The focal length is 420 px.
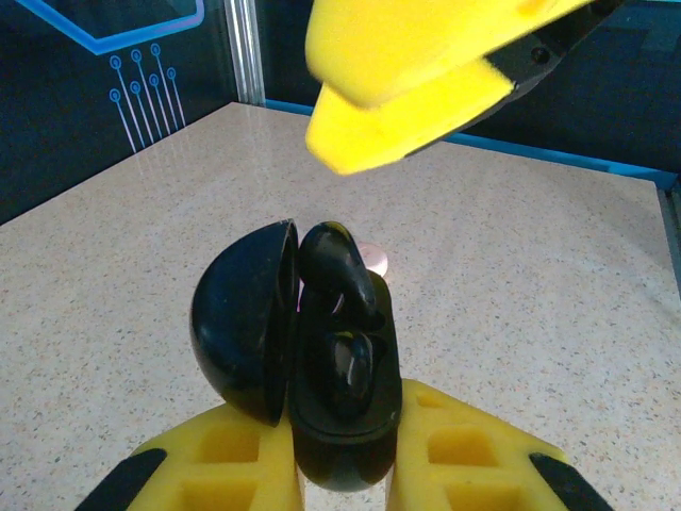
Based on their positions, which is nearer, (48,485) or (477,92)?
(477,92)

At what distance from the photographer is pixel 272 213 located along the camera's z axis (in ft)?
1.636

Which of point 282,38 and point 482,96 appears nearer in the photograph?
point 482,96

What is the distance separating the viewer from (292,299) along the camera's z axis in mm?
83

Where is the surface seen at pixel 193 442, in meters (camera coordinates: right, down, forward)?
(-0.023, 0.029, 0.064)

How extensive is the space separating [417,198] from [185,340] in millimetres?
319

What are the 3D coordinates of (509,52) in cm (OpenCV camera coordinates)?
(4.9, -5.9, 11.9)

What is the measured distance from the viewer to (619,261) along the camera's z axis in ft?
1.399

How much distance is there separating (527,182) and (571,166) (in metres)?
0.091

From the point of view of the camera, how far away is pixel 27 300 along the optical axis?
38.9 centimetres

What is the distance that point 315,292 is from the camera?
0.291 ft

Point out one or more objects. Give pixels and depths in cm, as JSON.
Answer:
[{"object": "open black charging case", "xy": [247, 332], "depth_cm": 6.4}, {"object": "black earbud", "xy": [338, 279], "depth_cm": 8.4}]

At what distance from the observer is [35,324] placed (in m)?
0.367

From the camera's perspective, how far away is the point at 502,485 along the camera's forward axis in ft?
0.179

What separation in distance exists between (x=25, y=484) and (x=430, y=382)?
281mm

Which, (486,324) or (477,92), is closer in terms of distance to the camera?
(477,92)

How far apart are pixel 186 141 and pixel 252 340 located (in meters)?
0.668

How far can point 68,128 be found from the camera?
1.734 ft
